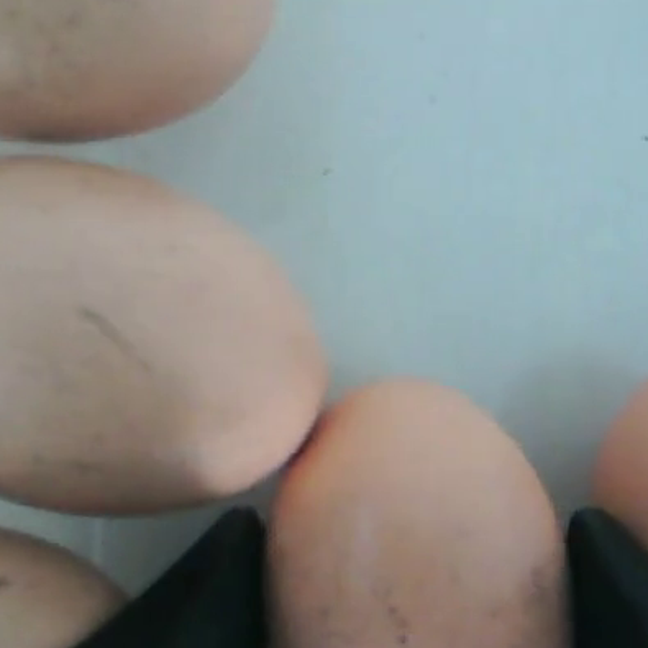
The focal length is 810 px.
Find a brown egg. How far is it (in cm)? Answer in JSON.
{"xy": [417, 558], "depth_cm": 9.7}
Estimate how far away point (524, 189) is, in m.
0.148
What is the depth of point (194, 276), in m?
0.094
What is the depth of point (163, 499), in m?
0.094
